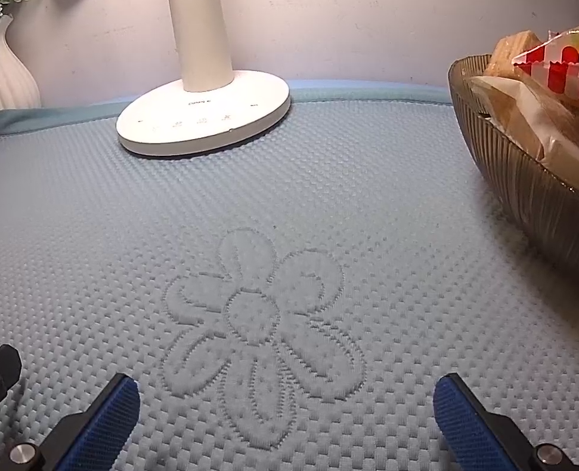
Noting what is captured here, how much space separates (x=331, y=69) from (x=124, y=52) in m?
0.248

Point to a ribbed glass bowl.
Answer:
[576,239]

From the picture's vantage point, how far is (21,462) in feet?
0.161

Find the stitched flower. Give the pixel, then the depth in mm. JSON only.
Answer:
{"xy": [260, 323], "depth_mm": 154}

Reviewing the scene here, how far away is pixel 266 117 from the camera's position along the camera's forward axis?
0.272 metres

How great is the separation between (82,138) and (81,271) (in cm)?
19.8

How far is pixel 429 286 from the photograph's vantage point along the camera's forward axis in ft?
0.529

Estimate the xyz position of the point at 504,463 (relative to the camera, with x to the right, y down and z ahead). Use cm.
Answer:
(4.7, 4.7, 5.8)

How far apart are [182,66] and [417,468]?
34.9cm

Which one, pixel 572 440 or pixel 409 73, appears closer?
pixel 572 440

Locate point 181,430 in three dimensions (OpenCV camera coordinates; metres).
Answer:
(-0.041, 0.072, 0.120)

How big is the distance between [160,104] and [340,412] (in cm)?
29.7

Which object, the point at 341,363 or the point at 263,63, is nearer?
the point at 341,363

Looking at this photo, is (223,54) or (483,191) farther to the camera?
(223,54)

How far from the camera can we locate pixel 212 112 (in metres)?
0.283

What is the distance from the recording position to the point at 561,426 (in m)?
0.104

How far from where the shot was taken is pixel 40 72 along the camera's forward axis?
15.19 inches

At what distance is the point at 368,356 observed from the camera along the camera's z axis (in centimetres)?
13.9

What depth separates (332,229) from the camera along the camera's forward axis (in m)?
0.194
